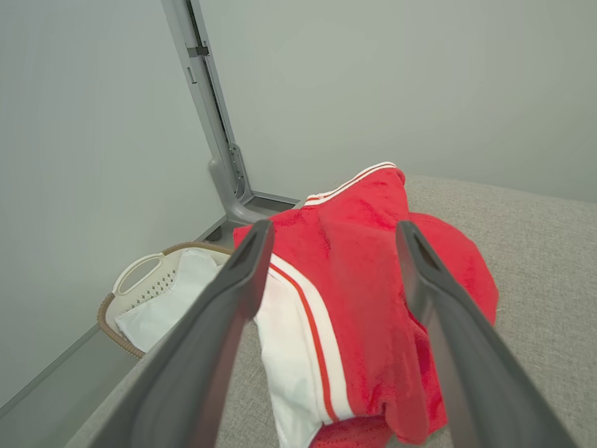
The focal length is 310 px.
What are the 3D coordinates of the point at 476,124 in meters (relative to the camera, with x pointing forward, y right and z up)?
(0.541, 0.340, 0.190)

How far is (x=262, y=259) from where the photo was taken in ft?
0.293

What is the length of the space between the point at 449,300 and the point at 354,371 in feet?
0.298

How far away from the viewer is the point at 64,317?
58.1cm

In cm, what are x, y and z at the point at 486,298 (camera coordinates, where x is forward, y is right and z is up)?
(20.0, 13.0, -5.2)

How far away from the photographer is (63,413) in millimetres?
556

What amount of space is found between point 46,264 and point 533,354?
674 millimetres

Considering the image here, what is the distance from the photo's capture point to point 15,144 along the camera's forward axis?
1.524ft

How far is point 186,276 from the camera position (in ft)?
2.308

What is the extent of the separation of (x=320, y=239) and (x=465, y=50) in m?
0.481

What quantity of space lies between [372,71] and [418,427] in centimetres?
61.2

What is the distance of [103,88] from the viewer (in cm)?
54.7

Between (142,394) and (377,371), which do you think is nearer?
(142,394)

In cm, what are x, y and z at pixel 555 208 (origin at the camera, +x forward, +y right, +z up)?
(29.4, 27.3, 1.6)

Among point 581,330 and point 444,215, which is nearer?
point 581,330

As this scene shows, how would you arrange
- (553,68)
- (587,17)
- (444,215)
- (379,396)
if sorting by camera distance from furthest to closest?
(553,68) → (587,17) → (444,215) → (379,396)

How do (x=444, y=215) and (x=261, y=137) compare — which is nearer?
(x=444, y=215)

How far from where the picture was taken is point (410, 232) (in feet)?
0.308

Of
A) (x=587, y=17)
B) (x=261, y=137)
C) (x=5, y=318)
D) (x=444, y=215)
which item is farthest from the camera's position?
(x=261, y=137)

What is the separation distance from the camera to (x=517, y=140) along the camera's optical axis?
0.522 m

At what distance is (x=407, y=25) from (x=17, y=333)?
843mm

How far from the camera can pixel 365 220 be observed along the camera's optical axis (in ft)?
0.764

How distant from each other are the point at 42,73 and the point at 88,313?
42.7 cm
